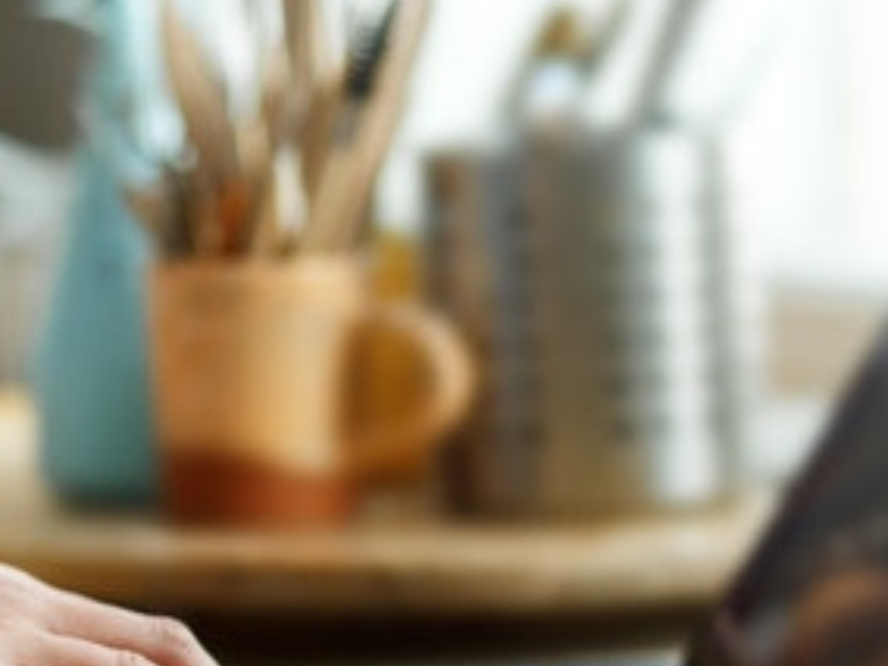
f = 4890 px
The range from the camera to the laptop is 1.48m.
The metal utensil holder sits 1.79m from the camera.
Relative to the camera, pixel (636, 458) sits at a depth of 1.78m.
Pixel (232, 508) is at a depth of 1.76m.
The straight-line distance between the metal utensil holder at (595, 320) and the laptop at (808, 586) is 0.33m.
